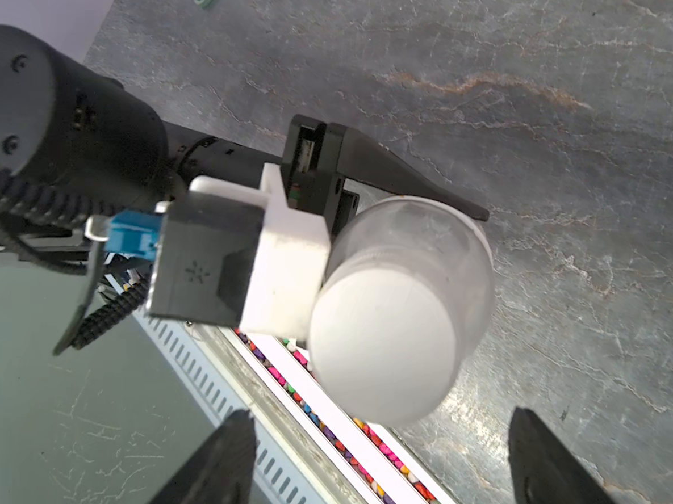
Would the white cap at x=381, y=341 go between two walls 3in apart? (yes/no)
yes
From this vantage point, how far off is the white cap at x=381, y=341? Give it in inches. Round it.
about 4in
